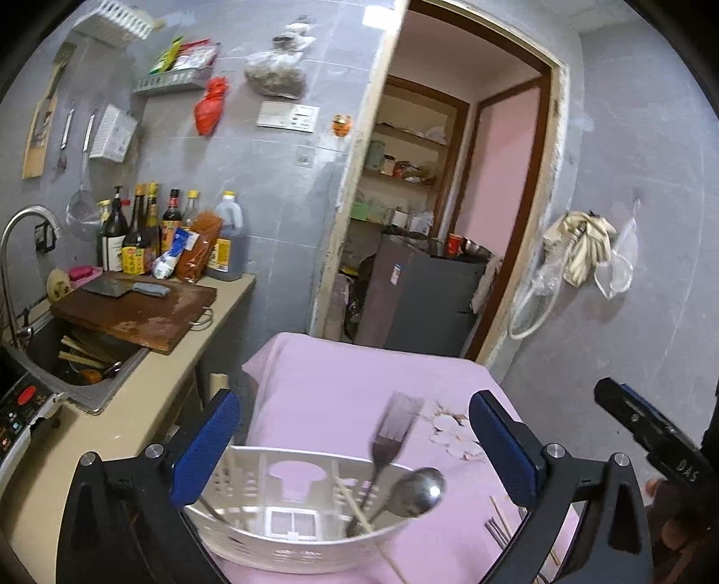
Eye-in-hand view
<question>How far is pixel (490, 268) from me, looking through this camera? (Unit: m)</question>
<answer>about 1.28 metres</answer>
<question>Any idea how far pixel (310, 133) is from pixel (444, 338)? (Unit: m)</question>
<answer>about 1.17 metres</answer>
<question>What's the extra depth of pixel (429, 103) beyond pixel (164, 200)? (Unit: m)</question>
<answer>about 0.98 metres</answer>
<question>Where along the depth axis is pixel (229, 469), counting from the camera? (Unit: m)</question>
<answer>about 0.18 metres</answer>
